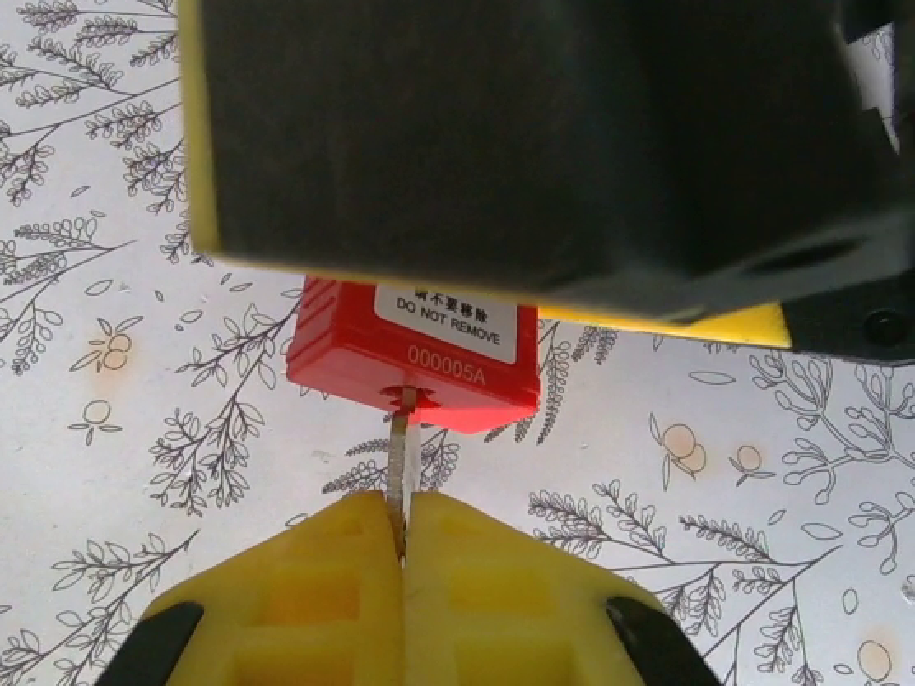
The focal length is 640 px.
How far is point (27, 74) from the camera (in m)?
0.173
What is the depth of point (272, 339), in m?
0.160
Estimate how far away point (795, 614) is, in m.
0.159
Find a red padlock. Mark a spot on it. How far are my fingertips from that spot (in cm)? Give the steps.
Where the fingertips would meet: pixel (406, 528), depth ≈ 9.4 cm
Red padlock: pixel (367, 341), depth ≈ 9.1 cm
Ahead = object depth - fingertip depth = 9.1 - 9.4 = -0.3 cm
Right of the fingertips ≈ -0.5 cm
Down from the fingertips ≈ -2.8 cm
Straight-line distance = sqrt(ahead^2 + right^2 + down^2) = sqrt((-0.3)^2 + (-0.5)^2 + (-2.8)^2) = 2.9 cm
